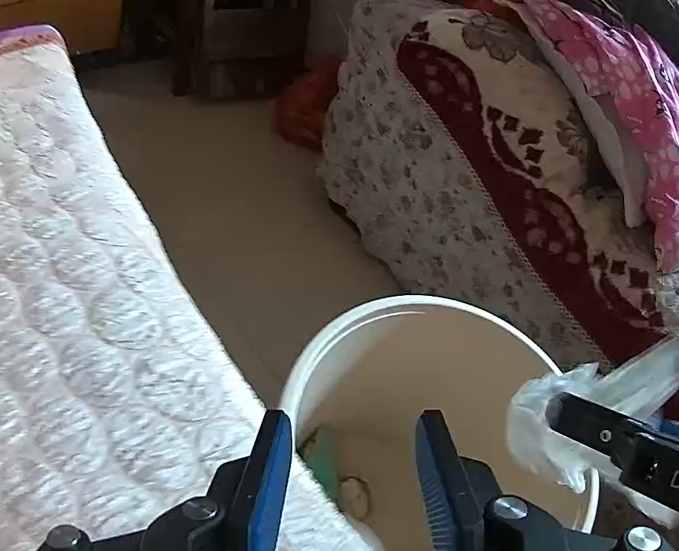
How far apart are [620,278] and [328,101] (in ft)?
2.891

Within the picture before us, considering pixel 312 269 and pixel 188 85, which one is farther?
pixel 188 85

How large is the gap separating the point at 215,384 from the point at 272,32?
130.1 cm

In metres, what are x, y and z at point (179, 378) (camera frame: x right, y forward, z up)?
(-0.073, 0.195, -0.046)

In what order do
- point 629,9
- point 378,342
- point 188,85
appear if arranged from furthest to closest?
1. point 188,85
2. point 629,9
3. point 378,342

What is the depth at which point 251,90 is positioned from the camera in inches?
51.65

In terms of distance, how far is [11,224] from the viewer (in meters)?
0.232

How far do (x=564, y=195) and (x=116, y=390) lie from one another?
557mm

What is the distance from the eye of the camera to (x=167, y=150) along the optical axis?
1.077 meters

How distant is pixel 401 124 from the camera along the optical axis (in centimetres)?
74.1

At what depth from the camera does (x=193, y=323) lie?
22.2cm

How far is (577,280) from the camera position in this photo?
20.34 inches

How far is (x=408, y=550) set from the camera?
16.05 inches

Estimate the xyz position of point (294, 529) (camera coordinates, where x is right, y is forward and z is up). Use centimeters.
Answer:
(-1.9, 16.1, -10.0)

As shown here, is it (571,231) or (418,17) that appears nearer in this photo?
(571,231)

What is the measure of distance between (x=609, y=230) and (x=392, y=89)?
422mm

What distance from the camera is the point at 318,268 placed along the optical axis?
91.2 cm

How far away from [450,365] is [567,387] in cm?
23.5

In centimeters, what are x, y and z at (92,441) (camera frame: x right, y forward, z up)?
(-10.5, 16.3, -6.8)

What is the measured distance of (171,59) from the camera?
4.686ft

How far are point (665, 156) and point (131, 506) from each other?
0.613 m

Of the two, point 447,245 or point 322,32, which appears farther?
point 322,32

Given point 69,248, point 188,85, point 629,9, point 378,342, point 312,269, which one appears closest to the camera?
point 69,248
